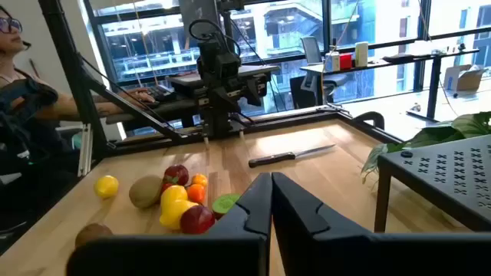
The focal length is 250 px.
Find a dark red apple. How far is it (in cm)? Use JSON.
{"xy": [176, 175], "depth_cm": 47.8}
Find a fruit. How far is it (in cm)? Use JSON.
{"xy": [198, 218], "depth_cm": 33.7}
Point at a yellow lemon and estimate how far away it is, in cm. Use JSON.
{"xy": [179, 206], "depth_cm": 37.4}
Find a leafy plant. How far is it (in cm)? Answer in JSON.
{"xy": [469, 126], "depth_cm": 27.4}
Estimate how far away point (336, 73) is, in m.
2.383
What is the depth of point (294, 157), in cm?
56.1
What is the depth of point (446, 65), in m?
3.601
